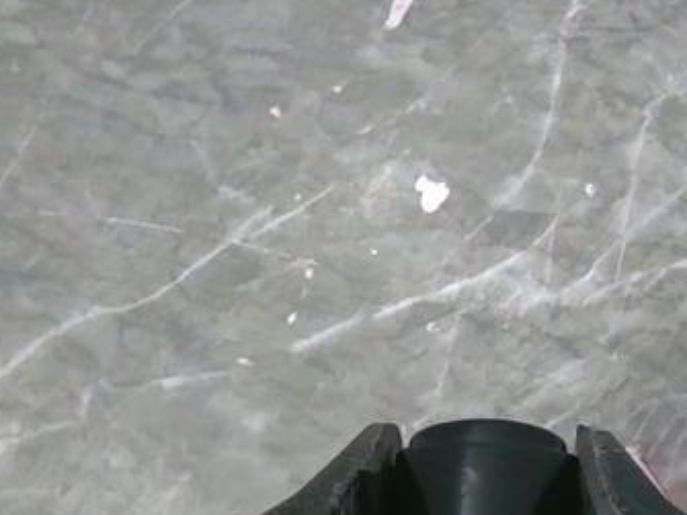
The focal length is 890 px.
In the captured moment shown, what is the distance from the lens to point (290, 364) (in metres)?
0.298

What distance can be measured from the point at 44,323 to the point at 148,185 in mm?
58

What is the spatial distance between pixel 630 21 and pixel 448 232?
100mm

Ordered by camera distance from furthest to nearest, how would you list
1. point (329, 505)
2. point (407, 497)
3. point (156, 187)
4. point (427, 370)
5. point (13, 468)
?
point (156, 187)
point (13, 468)
point (427, 370)
point (407, 497)
point (329, 505)

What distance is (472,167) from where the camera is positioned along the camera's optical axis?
30.4 cm

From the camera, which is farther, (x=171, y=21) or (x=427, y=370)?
(x=171, y=21)

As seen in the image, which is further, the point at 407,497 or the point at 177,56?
the point at 177,56

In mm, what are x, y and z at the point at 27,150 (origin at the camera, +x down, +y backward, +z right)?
(-36, -344, -107)

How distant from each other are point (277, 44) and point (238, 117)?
0.101 ft

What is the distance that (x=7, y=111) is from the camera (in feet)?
1.150

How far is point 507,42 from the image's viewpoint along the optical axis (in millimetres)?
316

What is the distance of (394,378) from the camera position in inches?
11.34

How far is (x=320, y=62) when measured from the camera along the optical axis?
32.9 centimetres

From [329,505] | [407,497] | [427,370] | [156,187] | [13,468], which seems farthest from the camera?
[156,187]

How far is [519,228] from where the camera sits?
294mm

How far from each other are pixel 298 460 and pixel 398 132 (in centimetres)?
11.6

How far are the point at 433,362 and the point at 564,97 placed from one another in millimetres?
102

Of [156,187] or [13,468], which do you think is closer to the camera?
[13,468]

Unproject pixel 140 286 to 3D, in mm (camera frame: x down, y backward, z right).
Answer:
(10, -318, -66)

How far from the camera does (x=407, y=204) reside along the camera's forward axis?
0.306m

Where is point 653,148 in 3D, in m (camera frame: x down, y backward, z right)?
(-0.037, -0.292, 0.104)

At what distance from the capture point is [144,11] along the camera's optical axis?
1.154 ft

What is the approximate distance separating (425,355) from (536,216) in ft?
0.195
